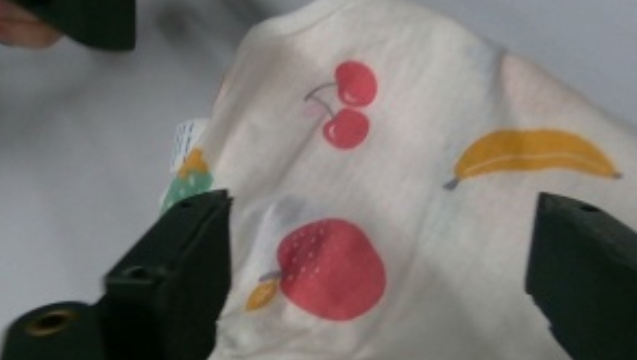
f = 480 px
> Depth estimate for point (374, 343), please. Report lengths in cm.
13.2 centimetres
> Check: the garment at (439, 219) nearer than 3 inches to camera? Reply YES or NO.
NO
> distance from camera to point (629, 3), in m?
0.161 metres
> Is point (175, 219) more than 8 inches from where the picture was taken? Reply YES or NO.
NO
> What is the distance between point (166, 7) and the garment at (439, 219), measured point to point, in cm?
18.9 centimetres
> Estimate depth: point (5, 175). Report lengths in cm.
24.4 centimetres
